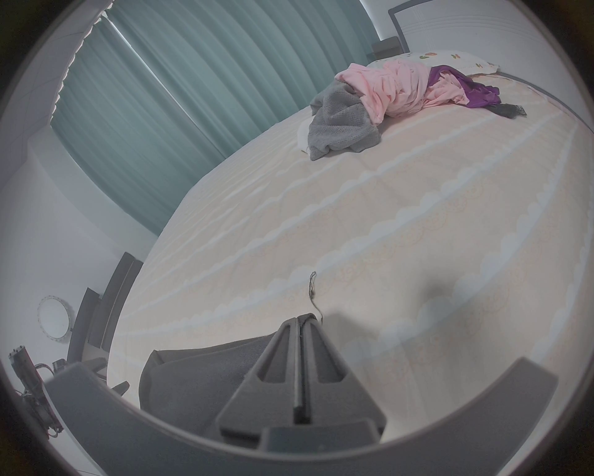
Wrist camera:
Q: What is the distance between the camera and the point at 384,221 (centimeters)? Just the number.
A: 13.4
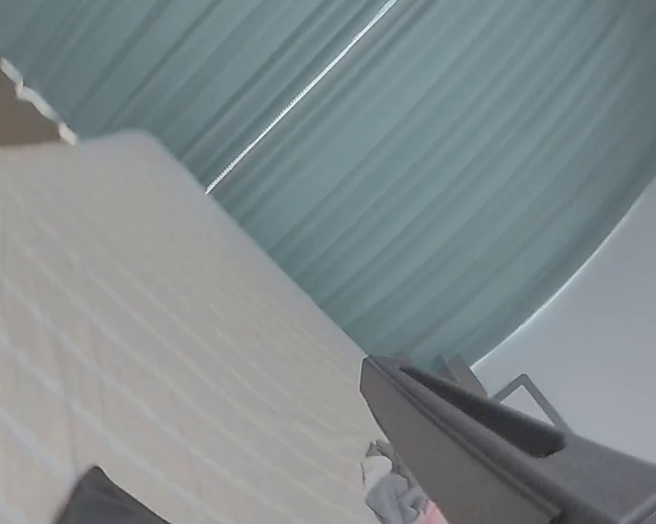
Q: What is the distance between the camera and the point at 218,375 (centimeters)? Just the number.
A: 71.2
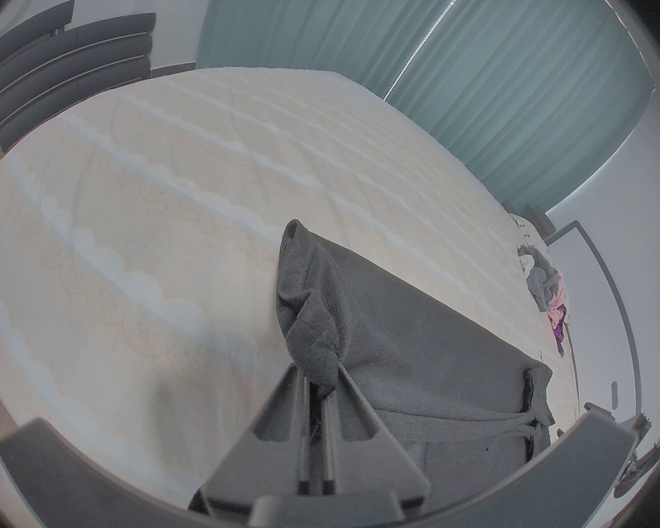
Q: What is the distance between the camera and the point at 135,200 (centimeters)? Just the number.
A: 9.5
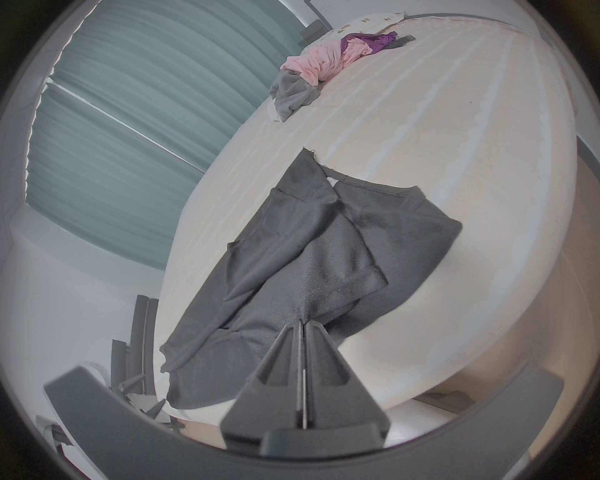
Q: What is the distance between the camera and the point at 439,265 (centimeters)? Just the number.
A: 8.7
